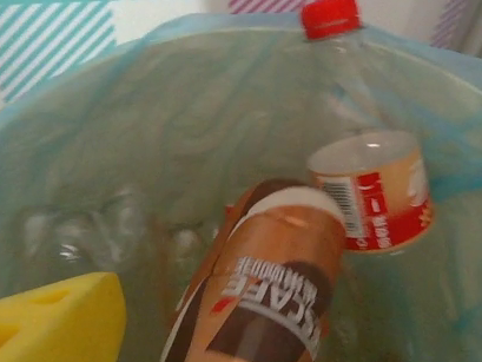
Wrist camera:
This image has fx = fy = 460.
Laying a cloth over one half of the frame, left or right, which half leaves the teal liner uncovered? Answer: right
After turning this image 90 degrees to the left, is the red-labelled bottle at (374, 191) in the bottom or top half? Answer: top
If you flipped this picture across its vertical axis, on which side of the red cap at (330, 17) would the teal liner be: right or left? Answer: right
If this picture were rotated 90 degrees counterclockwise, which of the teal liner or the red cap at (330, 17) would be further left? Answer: the red cap
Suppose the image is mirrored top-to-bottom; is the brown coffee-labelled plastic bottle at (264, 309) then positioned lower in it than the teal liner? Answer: no
